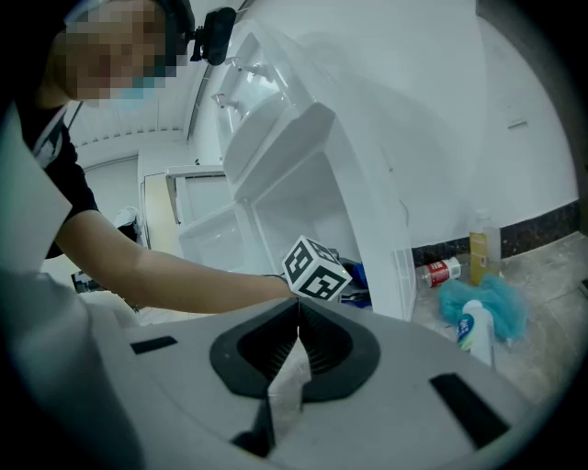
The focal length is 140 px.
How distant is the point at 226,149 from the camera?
211 mm

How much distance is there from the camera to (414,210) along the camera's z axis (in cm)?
33.5

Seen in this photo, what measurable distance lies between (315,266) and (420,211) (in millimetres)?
380

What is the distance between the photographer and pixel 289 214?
0.388 meters

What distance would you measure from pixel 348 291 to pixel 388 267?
0.324ft

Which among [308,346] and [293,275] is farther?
[293,275]

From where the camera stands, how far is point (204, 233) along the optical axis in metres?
0.395

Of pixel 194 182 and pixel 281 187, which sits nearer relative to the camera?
pixel 281 187

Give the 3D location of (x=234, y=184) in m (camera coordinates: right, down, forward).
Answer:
(-0.140, -0.110, 0.291)

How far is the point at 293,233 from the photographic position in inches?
15.23

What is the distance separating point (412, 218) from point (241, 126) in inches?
18.90

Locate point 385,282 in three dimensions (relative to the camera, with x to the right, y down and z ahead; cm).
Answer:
(11.6, 6.5, 15.7)

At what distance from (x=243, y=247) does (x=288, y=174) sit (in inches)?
9.59

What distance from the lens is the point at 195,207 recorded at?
2.107 ft

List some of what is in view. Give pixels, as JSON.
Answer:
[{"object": "red can", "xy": [444, 271]}]

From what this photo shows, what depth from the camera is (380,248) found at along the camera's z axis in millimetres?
153

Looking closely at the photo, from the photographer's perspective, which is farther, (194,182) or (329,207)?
(194,182)

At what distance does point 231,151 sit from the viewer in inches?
8.39
